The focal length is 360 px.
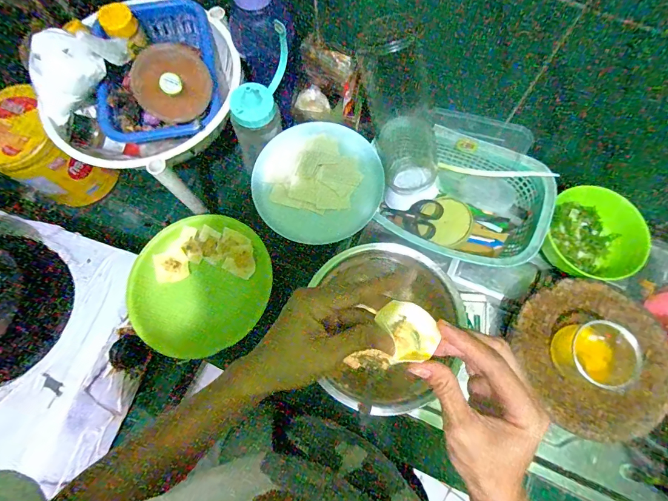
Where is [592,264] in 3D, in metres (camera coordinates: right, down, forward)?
(0.416, 0.023, 0.585)

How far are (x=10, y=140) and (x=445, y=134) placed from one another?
704 millimetres

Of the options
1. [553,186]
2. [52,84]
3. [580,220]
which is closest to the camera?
[52,84]

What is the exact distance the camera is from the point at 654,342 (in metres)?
0.500

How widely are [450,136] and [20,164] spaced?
687 mm

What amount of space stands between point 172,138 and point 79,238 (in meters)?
0.242

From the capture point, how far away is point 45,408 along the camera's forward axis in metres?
0.518

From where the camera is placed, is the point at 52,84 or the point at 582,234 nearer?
the point at 52,84

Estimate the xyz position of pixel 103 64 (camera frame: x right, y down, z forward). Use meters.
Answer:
(-0.309, -0.249, 0.486)

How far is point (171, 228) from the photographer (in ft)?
1.771

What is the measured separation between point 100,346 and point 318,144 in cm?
44.2

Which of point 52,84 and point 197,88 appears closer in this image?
point 52,84

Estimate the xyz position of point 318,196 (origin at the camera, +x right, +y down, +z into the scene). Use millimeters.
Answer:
(-22, -75, 509)

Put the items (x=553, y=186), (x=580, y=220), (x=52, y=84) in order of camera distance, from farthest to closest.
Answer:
1. (x=580, y=220)
2. (x=553, y=186)
3. (x=52, y=84)

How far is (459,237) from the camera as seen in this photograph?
546 mm

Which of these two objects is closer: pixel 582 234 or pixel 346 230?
pixel 346 230

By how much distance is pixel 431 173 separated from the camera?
0.587 meters

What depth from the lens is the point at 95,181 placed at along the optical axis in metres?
0.689

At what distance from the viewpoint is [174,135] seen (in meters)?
0.510

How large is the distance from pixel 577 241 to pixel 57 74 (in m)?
0.785

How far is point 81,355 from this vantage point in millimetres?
539

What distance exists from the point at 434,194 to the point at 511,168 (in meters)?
0.126

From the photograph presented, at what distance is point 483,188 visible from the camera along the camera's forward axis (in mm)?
602
